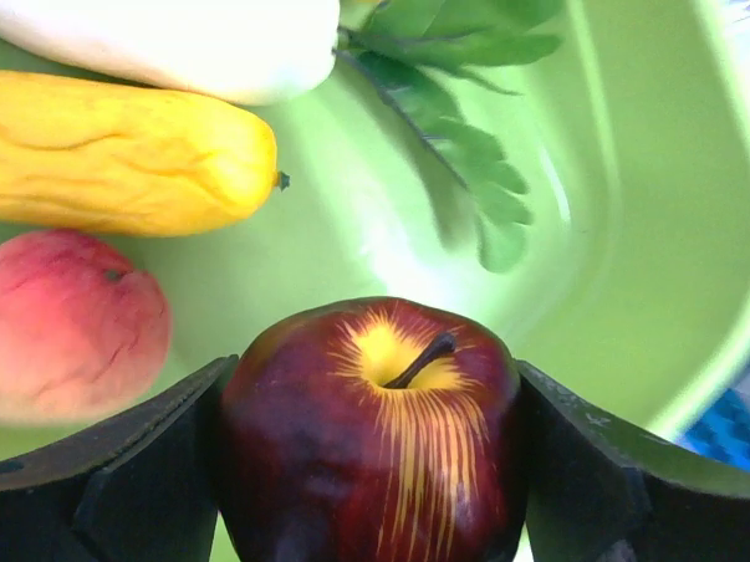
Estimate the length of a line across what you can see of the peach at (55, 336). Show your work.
Physical span ≈ 5.7 cm
Opposite edges: (55, 230), (55, 423)
Span in the image = 423 − 230 = 193 px
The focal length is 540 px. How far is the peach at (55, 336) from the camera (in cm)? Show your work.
Depth = focal length × physical span / span in the image = 540 × 5.7 / 193 = 15.9 cm
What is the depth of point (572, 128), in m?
0.21
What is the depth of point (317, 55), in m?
0.17
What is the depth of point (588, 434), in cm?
9.2
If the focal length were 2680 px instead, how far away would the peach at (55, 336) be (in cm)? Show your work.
Depth = focal length × physical span / span in the image = 2680 × 5.7 / 193 = 79.2 cm
